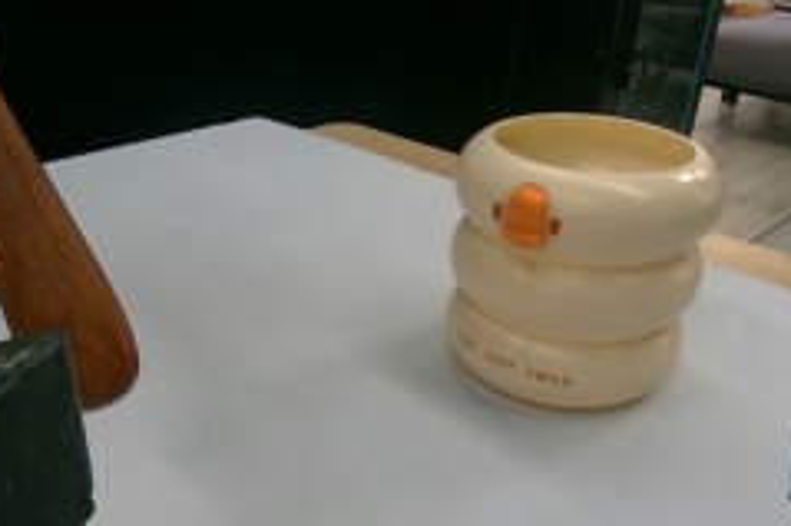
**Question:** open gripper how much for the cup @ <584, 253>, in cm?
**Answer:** 9.7 centimetres

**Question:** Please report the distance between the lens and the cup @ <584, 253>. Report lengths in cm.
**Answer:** 25.6 centimetres

